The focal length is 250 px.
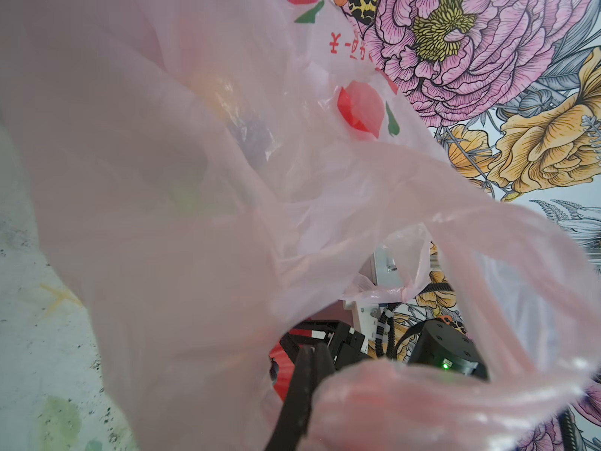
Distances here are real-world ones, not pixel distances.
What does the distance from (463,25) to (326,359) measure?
1.684 feet

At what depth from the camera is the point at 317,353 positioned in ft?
0.256

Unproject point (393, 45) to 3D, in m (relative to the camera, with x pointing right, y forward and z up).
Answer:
(0.162, 0.419, 0.291)

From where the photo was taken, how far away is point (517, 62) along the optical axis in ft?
1.307

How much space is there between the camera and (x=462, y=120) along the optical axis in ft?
1.623

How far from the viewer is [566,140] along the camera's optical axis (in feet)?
1.574

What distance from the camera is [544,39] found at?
0.366 meters

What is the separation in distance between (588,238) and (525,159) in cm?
39.2

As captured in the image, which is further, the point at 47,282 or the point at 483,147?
the point at 483,147

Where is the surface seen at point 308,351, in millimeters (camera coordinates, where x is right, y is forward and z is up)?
(3, 78, -36)

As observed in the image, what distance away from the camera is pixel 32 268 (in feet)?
0.646

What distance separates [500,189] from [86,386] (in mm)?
813

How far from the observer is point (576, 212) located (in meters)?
0.611

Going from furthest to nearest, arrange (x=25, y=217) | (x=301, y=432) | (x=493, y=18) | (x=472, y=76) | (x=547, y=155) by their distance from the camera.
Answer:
(x=547, y=155) > (x=472, y=76) > (x=493, y=18) > (x=25, y=217) > (x=301, y=432)

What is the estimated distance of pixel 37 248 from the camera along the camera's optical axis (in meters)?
0.200

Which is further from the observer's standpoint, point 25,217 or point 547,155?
point 547,155

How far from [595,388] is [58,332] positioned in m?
1.052

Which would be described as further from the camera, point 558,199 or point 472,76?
point 558,199

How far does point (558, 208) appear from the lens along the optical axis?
0.613 m

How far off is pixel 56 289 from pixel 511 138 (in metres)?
0.732

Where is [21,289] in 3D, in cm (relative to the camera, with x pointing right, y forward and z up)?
(-19.5, 19.2, -4.2)

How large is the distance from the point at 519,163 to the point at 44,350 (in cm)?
80.0

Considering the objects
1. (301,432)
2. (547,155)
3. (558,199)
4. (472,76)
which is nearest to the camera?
(301,432)
